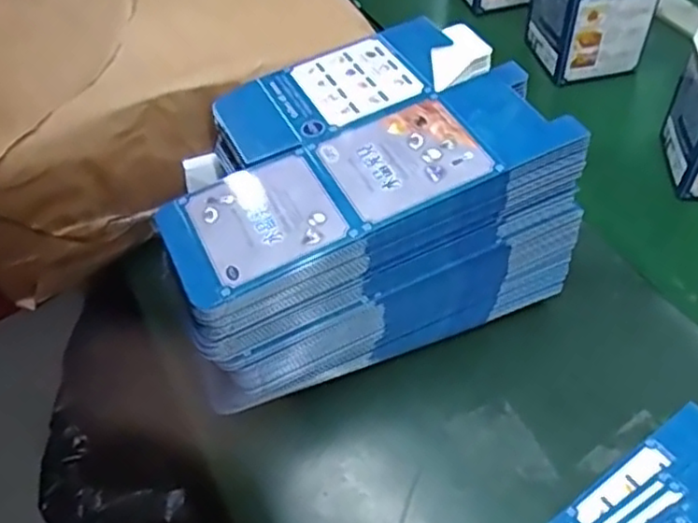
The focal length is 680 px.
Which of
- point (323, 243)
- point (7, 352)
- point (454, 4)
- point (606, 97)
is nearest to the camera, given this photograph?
point (323, 243)

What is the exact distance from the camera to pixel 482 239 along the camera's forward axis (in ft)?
1.323

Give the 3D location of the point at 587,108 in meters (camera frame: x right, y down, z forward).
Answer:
(0.224, -0.144, 0.628)

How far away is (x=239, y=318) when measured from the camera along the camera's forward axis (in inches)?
14.06

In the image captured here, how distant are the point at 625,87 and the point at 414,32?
10.27 inches

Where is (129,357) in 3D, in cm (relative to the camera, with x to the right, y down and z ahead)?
(-21.7, 9.5, 68.6)

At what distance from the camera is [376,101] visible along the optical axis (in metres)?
0.422

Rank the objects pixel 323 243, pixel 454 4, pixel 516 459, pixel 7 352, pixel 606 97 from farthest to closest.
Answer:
pixel 7 352
pixel 454 4
pixel 606 97
pixel 516 459
pixel 323 243

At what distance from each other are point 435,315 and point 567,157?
0.409 feet

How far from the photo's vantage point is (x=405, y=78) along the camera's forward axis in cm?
43.0

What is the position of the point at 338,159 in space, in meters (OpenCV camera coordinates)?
(-0.006, -0.059, 0.392)

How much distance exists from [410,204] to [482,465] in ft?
0.530

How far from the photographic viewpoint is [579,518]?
368 millimetres

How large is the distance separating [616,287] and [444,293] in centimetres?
13.6

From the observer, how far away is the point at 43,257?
1.586 ft

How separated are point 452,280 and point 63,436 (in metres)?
0.440

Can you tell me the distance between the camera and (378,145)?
1.291 feet

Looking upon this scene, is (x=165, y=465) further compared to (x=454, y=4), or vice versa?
(x=454, y=4)

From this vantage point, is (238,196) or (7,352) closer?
(238,196)

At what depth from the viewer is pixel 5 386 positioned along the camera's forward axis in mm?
1435

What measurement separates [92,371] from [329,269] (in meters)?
0.428

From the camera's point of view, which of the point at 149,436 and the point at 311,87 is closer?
the point at 311,87

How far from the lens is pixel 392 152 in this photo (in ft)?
1.276
